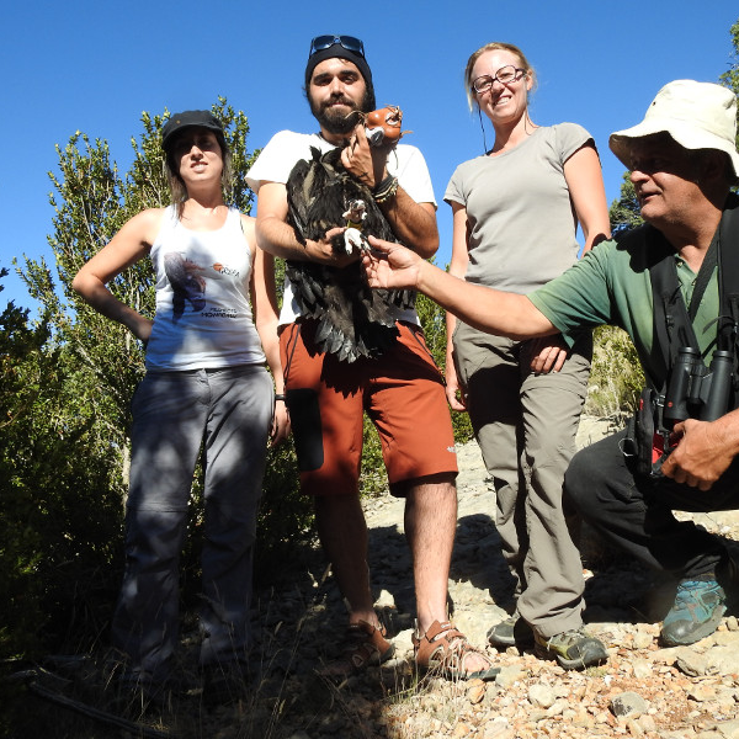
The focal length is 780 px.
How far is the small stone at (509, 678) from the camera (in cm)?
302.0
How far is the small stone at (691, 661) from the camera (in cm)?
281.6
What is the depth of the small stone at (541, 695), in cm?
279.1
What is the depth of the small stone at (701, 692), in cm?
267.2
